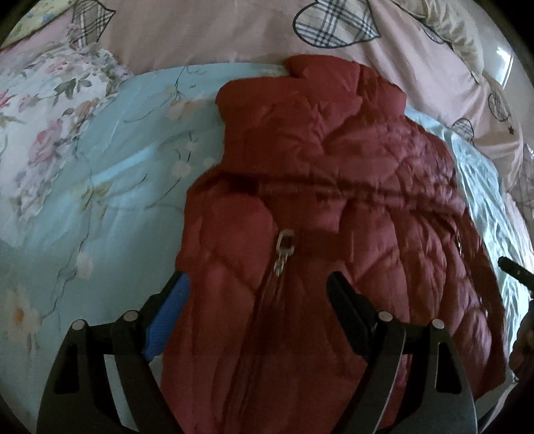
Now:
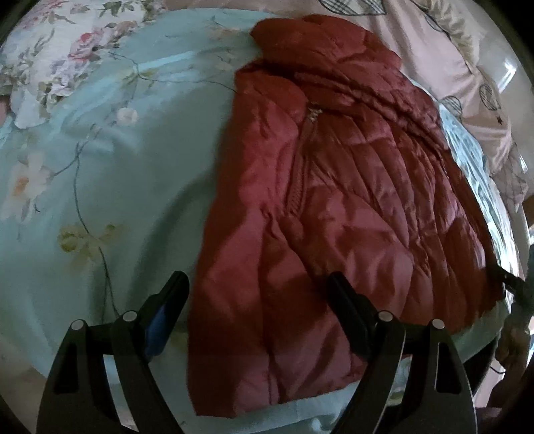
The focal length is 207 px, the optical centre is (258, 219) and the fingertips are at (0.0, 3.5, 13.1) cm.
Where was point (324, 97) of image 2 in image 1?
[301, 215]
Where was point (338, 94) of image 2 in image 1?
[321, 204]
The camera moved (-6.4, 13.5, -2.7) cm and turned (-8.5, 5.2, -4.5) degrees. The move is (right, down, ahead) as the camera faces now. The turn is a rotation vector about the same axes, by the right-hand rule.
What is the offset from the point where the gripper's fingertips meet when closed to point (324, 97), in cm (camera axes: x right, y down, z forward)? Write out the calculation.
In image 1: (301, 215)
Lens distortion: too large to triangulate
Estimated depth ~ 22.5 cm
Right of the camera ~ 8.7 cm
Down from the camera ~ -15.9 cm
From the fingertips = (right, down, depth) - fingertips = (8.7, -15.9, 22.5) - (0.0, 3.5, 13.1) = (8.7, -19.4, 9.4) cm
Between the fingers? no
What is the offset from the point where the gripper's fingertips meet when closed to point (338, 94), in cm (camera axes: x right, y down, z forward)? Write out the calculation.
In image 1: (321, 204)
Lens distortion: too large to triangulate
Estimated depth ~ 23.2 cm
Right of the camera ~ 11.1 cm
Down from the camera ~ -17.2 cm
From the fingertips = (right, down, depth) - fingertips = (11.1, -17.2, 23.2) - (0.0, 3.5, 13.1) = (11.1, -20.7, 10.1) cm
Between the fingers? no
